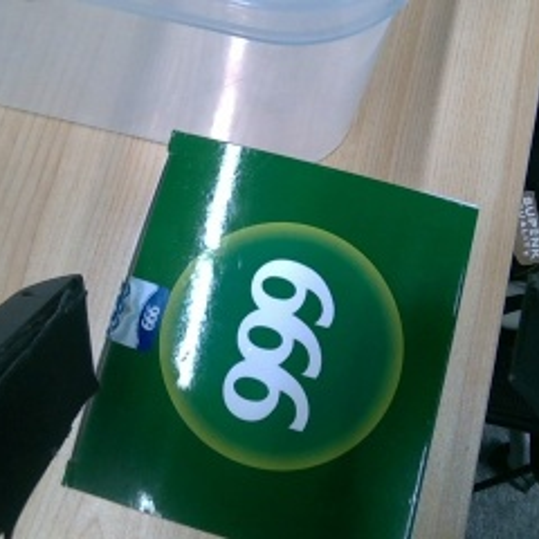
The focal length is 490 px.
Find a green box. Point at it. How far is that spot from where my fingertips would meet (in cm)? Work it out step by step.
Where the fingertips would meet: pixel (293, 302), depth ≈ 11.4 cm
Green box: pixel (257, 432), depth ≈ 10.5 cm
Ahead = object depth - fingertip depth = 10.5 - 11.4 = -0.9 cm
Right of the fingertips ≈ -0.8 cm
Down from the fingertips ≈ 2.7 cm
Distance = sqrt(ahead^2 + right^2 + down^2) = sqrt((-0.9)^2 + (-0.8)^2 + 2.7^2) = 3.0 cm
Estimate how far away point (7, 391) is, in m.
0.066
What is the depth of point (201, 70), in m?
0.139
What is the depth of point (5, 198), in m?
0.198
